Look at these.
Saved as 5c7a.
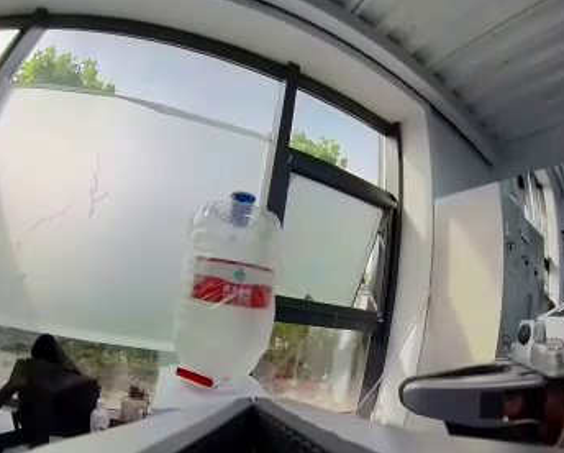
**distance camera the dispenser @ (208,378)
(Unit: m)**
around 0.5 m

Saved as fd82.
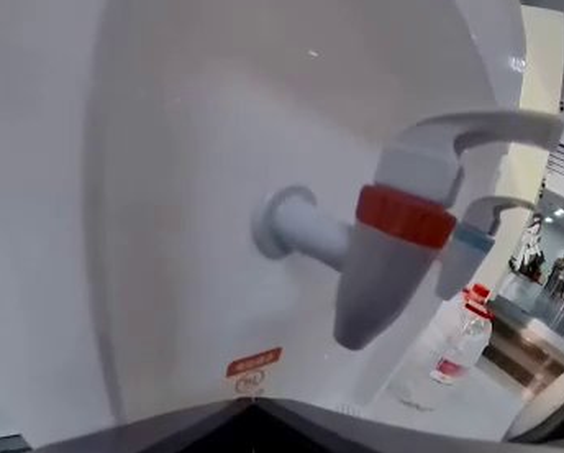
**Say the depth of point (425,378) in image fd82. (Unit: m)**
around 0.7 m

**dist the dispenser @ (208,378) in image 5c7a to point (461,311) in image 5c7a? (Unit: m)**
around 1.3 m

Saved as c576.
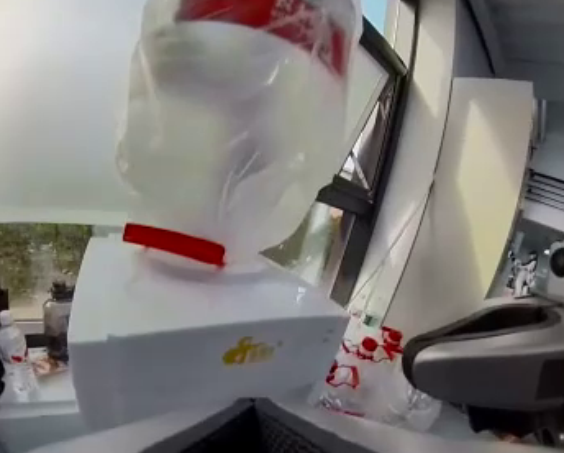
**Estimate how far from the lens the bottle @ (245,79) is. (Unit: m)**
around 0.2 m

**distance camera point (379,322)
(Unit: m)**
around 1.3 m

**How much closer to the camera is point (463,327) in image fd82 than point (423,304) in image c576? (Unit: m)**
0.4 m

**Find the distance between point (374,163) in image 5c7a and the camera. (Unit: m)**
around 1.9 m

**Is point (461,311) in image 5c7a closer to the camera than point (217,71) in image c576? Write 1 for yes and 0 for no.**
0

